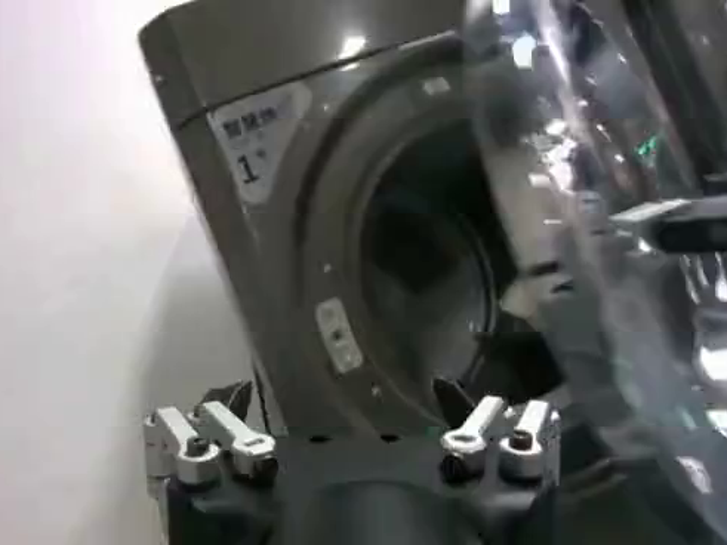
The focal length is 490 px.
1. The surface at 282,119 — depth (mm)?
579 millimetres
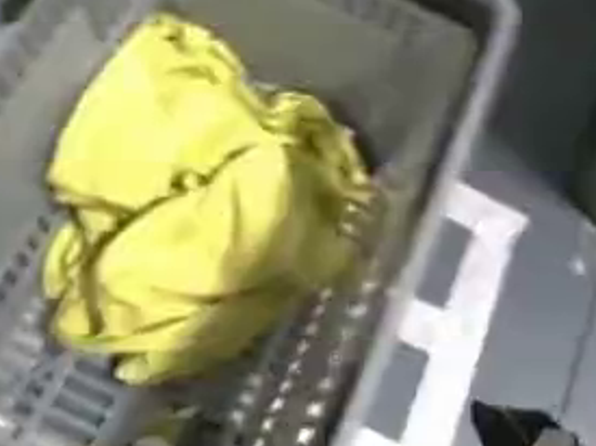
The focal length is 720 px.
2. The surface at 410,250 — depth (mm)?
389 millimetres
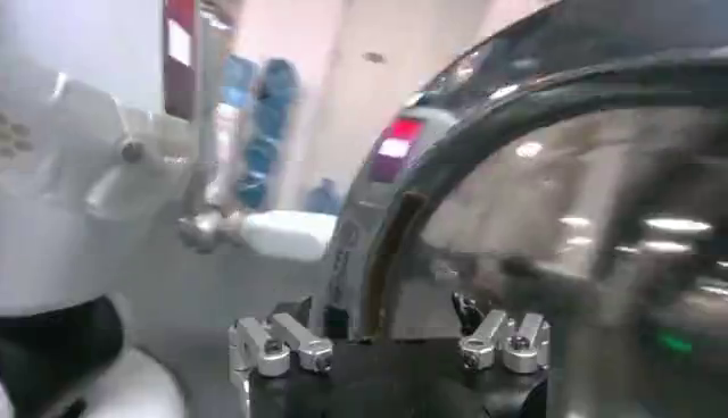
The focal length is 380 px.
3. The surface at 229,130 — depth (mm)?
1828 millimetres
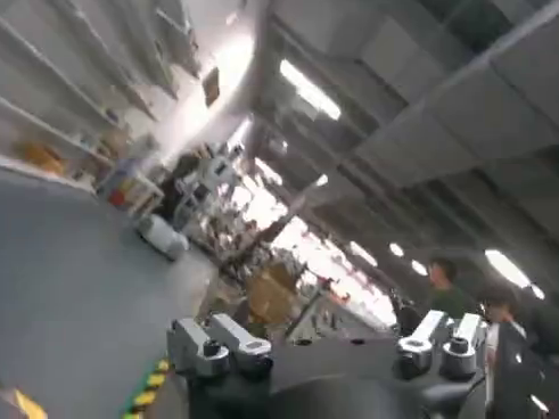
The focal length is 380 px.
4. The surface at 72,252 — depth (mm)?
2438 millimetres
